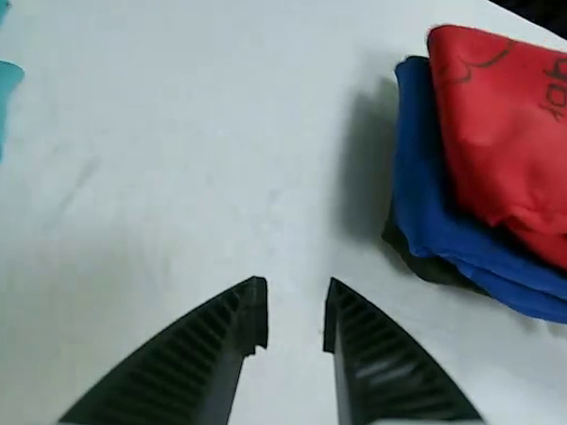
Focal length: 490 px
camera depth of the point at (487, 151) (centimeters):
21.2
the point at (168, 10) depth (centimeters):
29.8
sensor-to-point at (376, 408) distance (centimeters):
8.6
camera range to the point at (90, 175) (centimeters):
23.5
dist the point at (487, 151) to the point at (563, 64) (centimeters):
10.5
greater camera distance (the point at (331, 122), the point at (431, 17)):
point at (431, 17)
